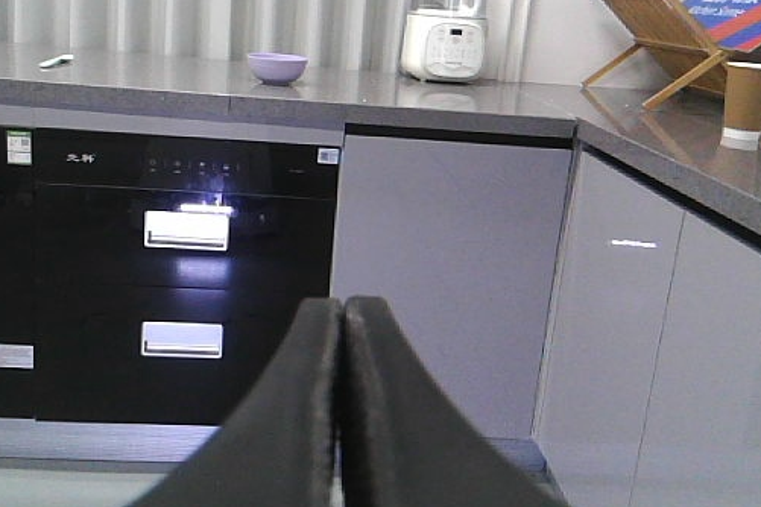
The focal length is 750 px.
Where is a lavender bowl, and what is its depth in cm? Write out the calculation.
Pixel: (278, 66)
Opposite edges: (250, 66), (303, 72)
Size in pixels = sqrt((303 - 250)**2 + (72 - 66)**2) = 53 px
Physical size ~ 11.3 cm
Depth = focal length * physical size / size in pixels = 750 * 11.3 / 53 = 159.9 cm
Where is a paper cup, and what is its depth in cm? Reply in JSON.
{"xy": [751, 103], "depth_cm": 133.7}
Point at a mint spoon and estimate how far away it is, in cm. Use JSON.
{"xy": [56, 59], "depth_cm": 168.2}
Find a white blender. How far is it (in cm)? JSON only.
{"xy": [448, 11], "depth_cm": 190.1}
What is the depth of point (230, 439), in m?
0.08
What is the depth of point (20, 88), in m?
1.42
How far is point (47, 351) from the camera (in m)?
1.56
